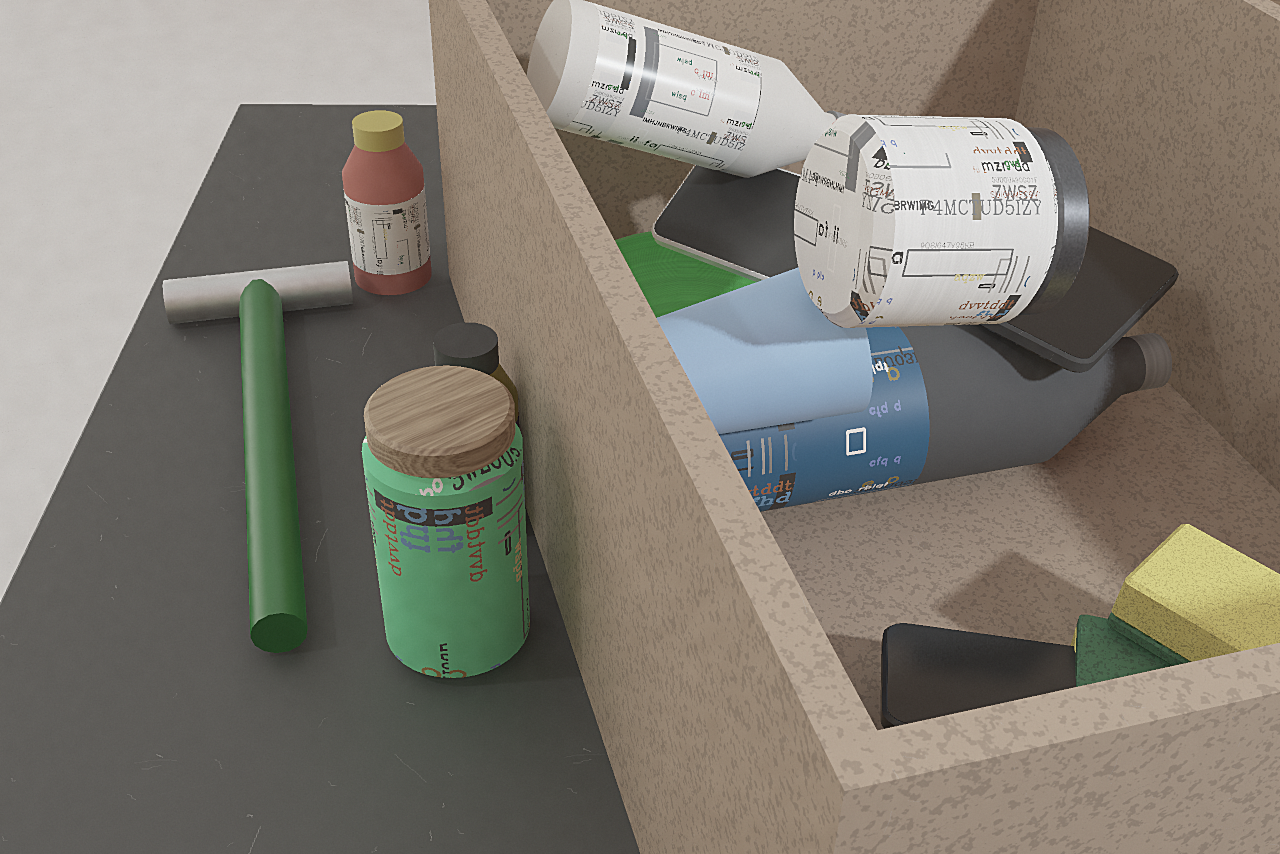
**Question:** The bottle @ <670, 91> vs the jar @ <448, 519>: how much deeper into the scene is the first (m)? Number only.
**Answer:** 0.146

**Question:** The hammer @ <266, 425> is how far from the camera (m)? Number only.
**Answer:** 0.711

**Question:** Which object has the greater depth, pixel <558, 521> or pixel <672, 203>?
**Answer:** pixel <672, 203>

